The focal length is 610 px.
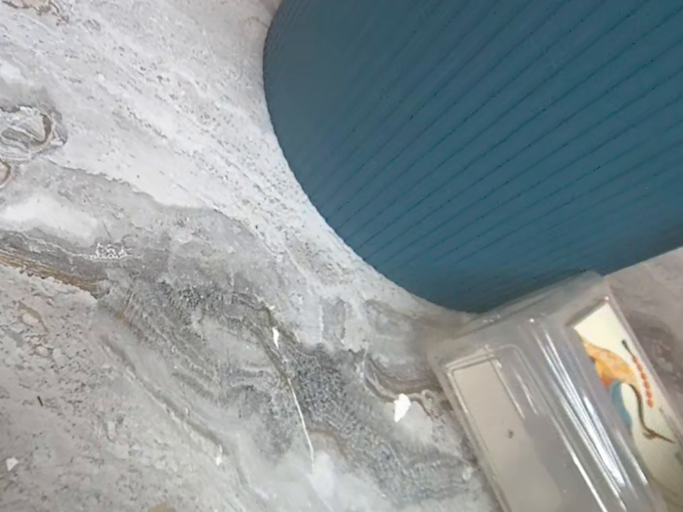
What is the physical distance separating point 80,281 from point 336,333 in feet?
0.359

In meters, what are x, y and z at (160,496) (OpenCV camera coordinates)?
(-0.060, 0.075, 0.191)

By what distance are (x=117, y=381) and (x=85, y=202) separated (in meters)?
0.067

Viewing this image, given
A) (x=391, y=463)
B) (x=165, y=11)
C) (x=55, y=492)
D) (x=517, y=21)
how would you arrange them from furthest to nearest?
1. (x=165, y=11)
2. (x=391, y=463)
3. (x=517, y=21)
4. (x=55, y=492)

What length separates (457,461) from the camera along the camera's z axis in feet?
0.896

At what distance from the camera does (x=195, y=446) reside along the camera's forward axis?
206 millimetres

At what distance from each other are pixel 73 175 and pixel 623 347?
8.37 inches

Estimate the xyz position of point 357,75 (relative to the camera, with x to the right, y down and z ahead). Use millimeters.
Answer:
(3, -64, 250)

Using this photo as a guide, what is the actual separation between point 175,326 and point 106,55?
0.385 ft

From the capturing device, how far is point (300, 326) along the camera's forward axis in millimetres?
254

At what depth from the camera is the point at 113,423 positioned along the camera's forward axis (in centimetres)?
19.1

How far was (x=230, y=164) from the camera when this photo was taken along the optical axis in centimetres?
26.8

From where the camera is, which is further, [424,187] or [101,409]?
[424,187]

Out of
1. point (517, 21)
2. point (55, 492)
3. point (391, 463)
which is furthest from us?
point (391, 463)

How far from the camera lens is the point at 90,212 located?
21.9 cm

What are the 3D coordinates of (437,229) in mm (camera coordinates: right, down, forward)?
(34, -9, 259)

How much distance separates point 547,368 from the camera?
0.243 metres

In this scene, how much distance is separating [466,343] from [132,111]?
16.6 centimetres

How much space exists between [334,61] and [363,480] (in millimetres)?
155

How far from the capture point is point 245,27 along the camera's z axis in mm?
310

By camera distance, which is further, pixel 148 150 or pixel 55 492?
pixel 148 150

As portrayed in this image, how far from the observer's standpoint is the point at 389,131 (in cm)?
24.7
